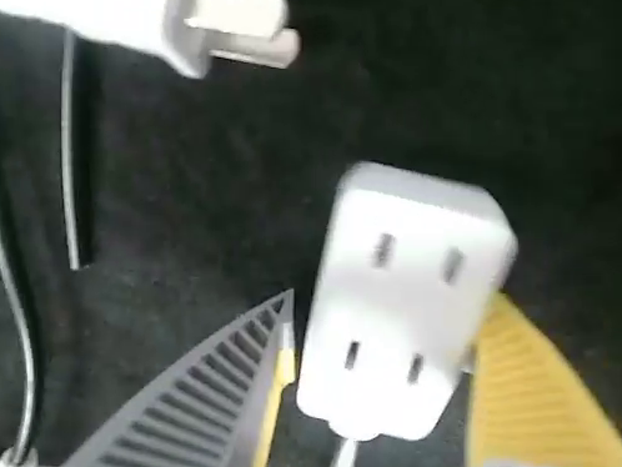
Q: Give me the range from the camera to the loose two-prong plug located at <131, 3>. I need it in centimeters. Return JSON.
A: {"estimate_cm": 8.4}
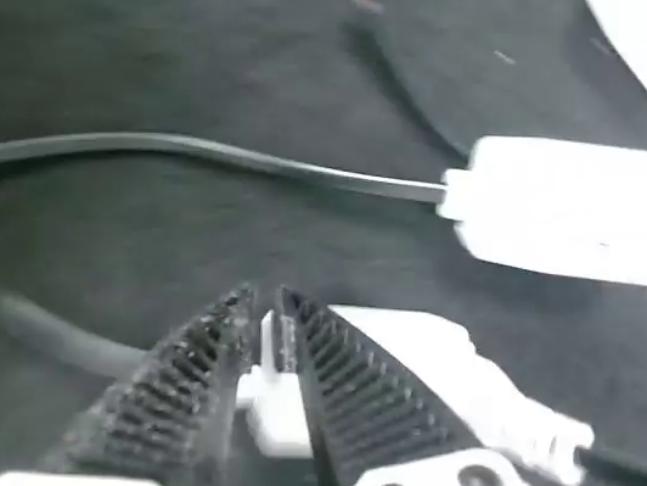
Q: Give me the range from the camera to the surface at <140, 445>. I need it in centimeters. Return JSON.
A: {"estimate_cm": 8.4}
